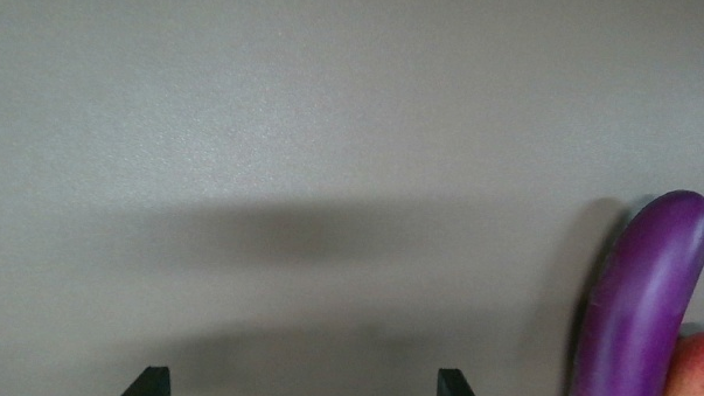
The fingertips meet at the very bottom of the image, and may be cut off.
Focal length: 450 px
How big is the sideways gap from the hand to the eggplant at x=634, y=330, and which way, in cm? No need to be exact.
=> right 15 centimeters
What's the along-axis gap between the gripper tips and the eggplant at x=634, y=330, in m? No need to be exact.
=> 0.05 meters
